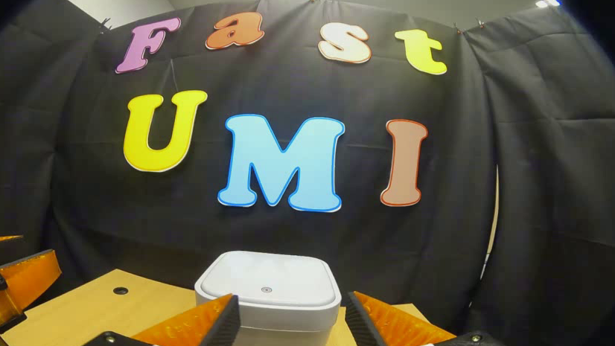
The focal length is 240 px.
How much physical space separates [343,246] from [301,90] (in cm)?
54.7

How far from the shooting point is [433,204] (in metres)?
0.680

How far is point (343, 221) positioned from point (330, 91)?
44.0 centimetres

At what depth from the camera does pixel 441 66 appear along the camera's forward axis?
2.300ft

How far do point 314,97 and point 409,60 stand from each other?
40.2 centimetres

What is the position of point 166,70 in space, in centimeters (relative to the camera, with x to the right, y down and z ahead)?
(-49.3, -43.9, 66.7)

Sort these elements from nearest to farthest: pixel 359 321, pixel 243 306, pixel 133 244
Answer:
pixel 359 321 < pixel 243 306 < pixel 133 244

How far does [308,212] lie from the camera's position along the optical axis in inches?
25.64

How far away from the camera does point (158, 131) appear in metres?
0.643

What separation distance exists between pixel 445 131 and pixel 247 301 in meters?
0.776

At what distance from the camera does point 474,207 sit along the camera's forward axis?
643 mm

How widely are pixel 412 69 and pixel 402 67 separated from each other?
3.8 centimetres

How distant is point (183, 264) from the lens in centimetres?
63.5

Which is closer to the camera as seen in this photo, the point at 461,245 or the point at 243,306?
the point at 243,306

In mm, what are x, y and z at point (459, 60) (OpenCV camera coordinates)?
(616, -536, 708)

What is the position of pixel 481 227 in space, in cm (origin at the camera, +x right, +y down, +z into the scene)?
(60.7, 19.0, 63.5)

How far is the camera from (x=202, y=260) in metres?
0.635

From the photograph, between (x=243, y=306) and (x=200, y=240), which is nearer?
(x=243, y=306)

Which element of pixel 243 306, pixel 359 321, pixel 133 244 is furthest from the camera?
pixel 133 244

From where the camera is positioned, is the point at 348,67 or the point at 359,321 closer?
the point at 359,321

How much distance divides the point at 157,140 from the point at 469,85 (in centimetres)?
112.4

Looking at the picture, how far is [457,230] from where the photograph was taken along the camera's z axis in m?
0.644

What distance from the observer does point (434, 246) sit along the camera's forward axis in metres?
0.654
